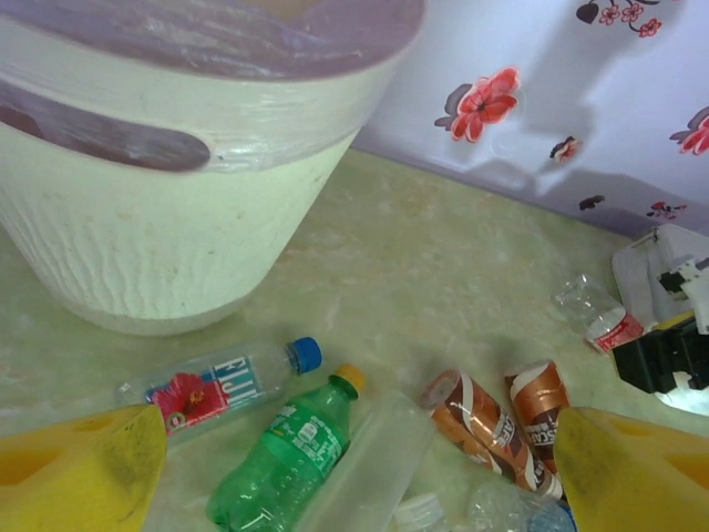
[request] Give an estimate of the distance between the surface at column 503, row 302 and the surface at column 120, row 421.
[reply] About 21.3 inches.
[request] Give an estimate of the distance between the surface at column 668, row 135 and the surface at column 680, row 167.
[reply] About 3.2 inches.
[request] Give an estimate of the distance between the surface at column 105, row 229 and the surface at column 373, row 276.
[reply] About 12.8 inches.
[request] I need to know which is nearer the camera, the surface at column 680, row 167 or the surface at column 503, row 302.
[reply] The surface at column 503, row 302.
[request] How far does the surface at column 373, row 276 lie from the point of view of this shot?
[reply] About 20.0 inches.
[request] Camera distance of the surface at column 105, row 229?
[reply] About 8.7 inches.
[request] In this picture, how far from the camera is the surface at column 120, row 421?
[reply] About 3.1 inches.
